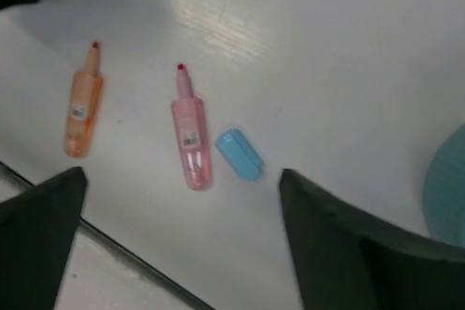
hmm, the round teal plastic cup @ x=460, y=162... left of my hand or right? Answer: right
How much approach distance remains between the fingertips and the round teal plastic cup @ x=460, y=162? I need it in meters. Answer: 0.054 m
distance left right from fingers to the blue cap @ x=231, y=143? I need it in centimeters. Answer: right 3.6 cm
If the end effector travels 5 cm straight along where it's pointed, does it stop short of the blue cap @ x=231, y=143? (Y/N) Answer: Y
